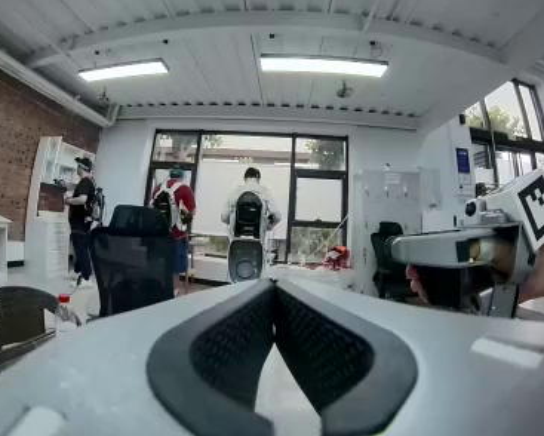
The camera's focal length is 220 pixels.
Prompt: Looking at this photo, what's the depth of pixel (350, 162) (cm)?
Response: around 347.7 centimeters

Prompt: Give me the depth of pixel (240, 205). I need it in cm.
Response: around 186.6 centimeters

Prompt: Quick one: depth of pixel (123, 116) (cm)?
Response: around 341.1 centimeters

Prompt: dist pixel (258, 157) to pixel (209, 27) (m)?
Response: around 2.369 meters

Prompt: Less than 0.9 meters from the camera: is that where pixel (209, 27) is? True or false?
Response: false

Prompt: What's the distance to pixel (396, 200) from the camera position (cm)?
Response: around 286.4 centimeters

